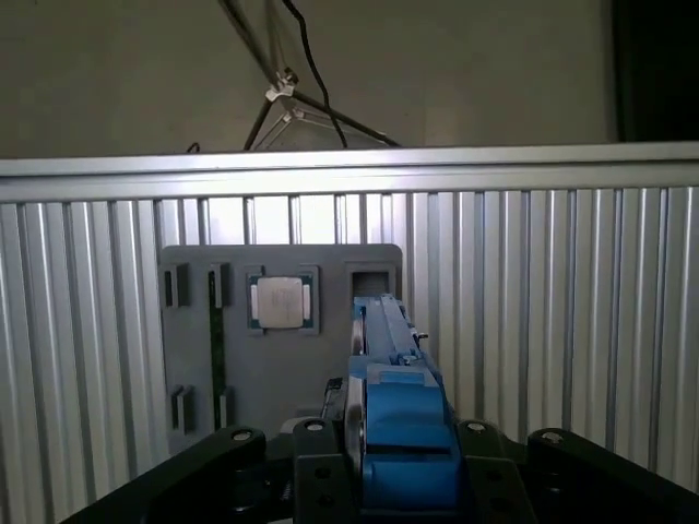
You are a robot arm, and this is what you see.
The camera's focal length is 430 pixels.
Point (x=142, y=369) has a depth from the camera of 14.9 in.
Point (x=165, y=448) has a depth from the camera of 15.1 in.
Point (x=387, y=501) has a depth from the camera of 4.0 in.
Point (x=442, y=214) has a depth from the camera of 14.7 in.
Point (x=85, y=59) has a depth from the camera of 44.8 in.
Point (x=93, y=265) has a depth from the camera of 14.8 in.
